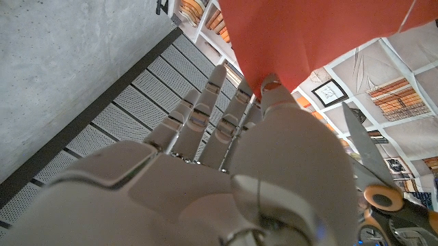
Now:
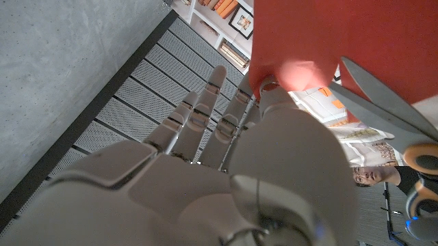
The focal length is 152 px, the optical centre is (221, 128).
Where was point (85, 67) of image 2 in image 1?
[89, 73]
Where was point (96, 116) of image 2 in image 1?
[93, 120]
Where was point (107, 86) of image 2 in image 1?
[107, 91]
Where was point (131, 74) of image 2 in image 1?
[132, 82]
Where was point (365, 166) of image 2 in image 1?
hidden
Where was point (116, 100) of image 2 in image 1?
[114, 106]
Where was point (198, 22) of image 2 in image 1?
[203, 43]
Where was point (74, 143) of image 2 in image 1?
[67, 145]
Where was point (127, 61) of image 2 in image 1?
[130, 70]
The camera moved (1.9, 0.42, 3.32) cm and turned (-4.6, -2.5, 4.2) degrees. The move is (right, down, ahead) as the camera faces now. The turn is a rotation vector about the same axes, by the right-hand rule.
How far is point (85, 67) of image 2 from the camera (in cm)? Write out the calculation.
Match in image 1: (89, 73)
Lens distortion: small, but non-square pixels can throw off triangulation
Depth by eye: about 85.0 cm
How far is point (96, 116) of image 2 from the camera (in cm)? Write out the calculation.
Match in image 1: (93, 120)
Lens distortion: small
With the camera's turn undone = (93, 120) rotated by (4.6, 2.5, -4.2) degrees = (103, 117)
Disparity in x = 103 - 96 = 7 px, too small to triangulate
Depth by eye: about 110.7 cm
